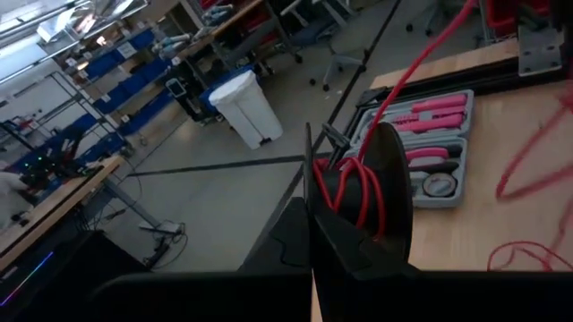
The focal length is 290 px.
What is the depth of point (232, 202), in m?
2.27
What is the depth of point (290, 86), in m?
3.56
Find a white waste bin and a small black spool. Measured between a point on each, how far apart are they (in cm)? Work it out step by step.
White waste bin: at (237, 98), depth ≈ 240.7 cm
Small black spool: at (395, 241), depth ≈ 12.5 cm
Offset across the image ≈ 73.7 cm
Depth offset = 240.7 − 12.5 = 228.2 cm
Distance = √(offset across the image² + depth offset²) = √(73.7² + 228.2²) = 239.8 cm
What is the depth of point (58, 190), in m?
2.20
